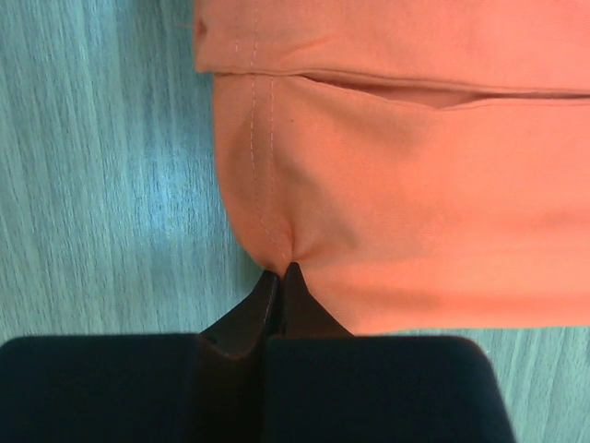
The distance of the spot at (517, 375) from the orange cloth near (396, 185) is about 126 mm.
Depth-wise, of the spot at (517, 375) and the orange cloth near (396, 185), the nearer is the orange cloth near (396, 185).
The camera sees the spot at (246, 377) at a depth of 48 mm.
